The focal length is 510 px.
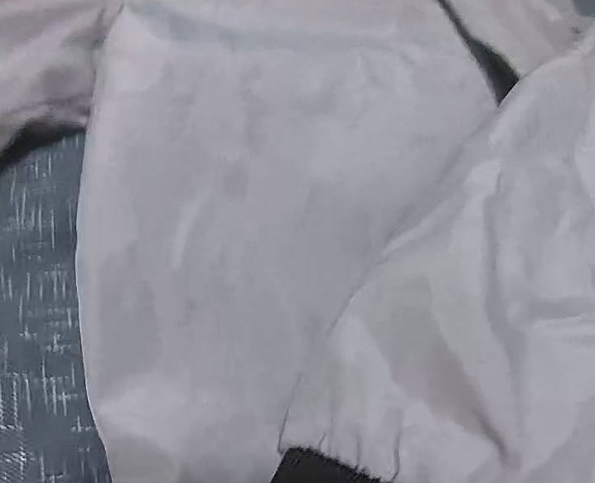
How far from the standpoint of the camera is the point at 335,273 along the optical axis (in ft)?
0.587

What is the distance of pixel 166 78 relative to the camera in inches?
7.89

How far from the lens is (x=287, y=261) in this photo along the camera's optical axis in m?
0.174

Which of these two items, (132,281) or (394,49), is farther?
(394,49)

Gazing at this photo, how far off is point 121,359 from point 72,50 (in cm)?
14.0

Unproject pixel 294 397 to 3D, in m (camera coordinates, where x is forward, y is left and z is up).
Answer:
(0.152, 0.001, -0.048)

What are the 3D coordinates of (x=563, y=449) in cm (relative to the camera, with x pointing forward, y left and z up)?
(16.5, -10.3, -7.5)

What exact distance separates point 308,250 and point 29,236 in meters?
0.102

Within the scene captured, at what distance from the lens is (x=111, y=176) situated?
0.535ft

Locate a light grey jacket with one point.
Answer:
(258, 165)

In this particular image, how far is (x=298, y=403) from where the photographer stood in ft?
0.497

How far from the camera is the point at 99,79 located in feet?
0.635

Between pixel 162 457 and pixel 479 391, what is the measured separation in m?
0.112

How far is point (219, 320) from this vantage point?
0.508ft

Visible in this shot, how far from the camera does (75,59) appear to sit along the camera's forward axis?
7.67 inches

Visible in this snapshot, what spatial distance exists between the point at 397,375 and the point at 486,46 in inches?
11.25

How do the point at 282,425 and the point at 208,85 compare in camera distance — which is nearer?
the point at 282,425
